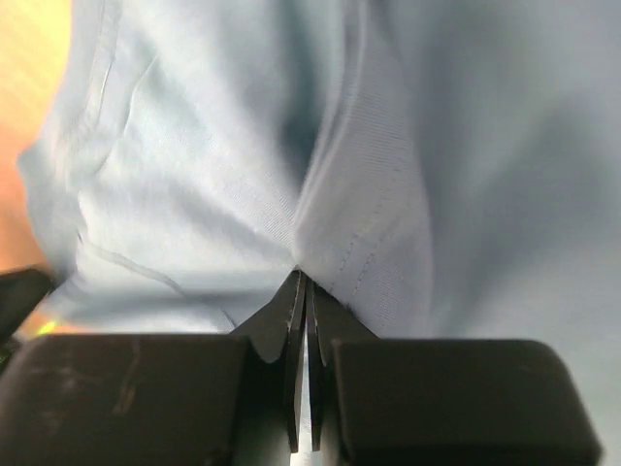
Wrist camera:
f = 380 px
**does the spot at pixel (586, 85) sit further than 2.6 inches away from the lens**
Yes

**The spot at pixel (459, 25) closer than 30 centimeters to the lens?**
Yes

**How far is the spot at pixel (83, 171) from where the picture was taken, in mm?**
~173 millimeters

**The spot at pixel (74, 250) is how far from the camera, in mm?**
~201 millimeters

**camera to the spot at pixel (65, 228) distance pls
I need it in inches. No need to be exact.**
~8 inches

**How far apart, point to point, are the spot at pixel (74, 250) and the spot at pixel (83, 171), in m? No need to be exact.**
~0.05 meters

